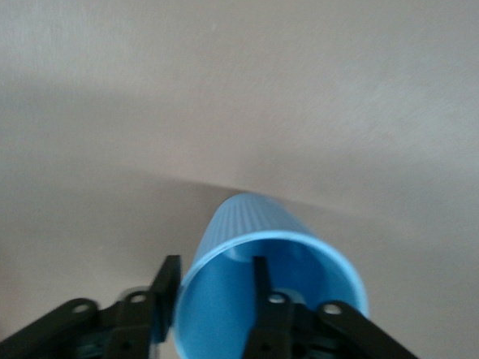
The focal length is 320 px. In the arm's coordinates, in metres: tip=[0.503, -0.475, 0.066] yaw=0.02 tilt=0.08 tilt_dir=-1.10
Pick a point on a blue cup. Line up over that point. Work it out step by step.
Blue cup: pixel (214, 312)
Spot straight below the gripper: (216, 259)
Error right in the picture ~ 0.000 m
Error up in the picture ~ -0.012 m
Picture right, in the arm's axes = (cos(yaw), sin(yaw)) = (cos(0.02), sin(0.02)) = (1.000, 0.020)
Picture up, in the arm's axes = (-sin(yaw), cos(yaw)) = (-0.020, 1.000)
Move = error right * picture right + error up * picture up = 0.000 * (1.000, 0.020) + (-0.012) * (-0.020, 1.000) = (0.000, -0.012) m
Goal = tip + move = (0.503, -0.475) + (0.000, -0.012) = (0.503, -0.487) m
Distance to move = sqrt(0.000**2 + (-0.012)**2) = 0.012 m
Lined up before the move (within 0.02 m)? 0.012 < 0.02, so yes
